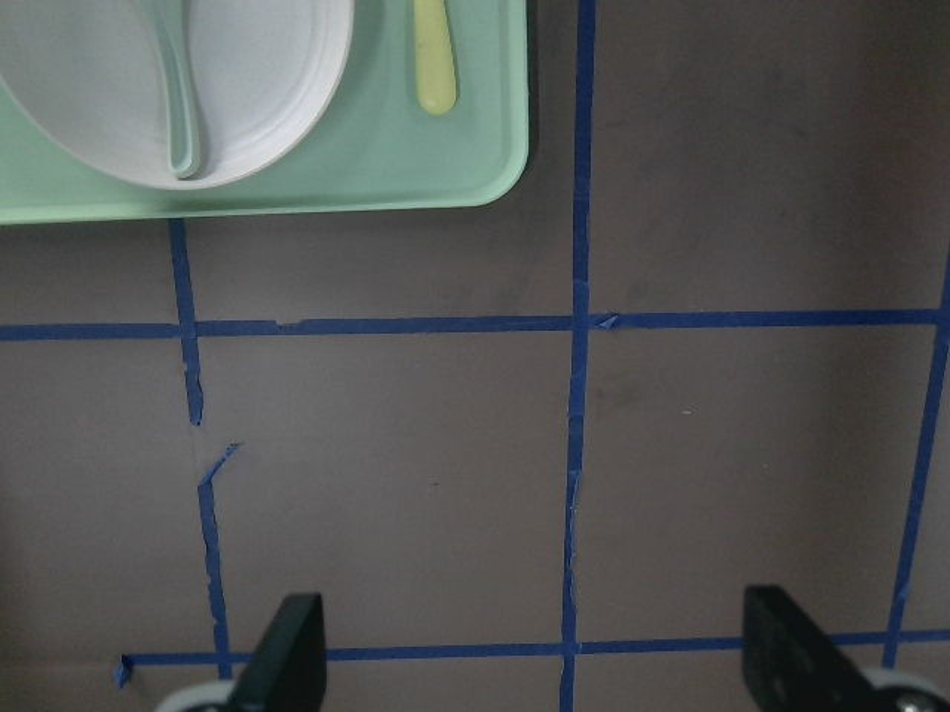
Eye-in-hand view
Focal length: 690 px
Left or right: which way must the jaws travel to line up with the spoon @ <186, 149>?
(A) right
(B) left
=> (B) left
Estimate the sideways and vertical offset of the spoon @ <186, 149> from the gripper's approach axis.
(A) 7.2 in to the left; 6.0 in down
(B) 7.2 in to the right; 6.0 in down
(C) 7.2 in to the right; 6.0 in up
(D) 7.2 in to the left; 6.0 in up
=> (D) 7.2 in to the left; 6.0 in up
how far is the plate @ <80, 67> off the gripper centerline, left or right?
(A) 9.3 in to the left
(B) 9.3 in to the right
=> (A) 9.3 in to the left
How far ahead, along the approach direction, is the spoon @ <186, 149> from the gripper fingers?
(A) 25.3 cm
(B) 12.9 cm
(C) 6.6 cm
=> (A) 25.3 cm
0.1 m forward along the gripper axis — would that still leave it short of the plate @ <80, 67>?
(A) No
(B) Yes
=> (B) Yes
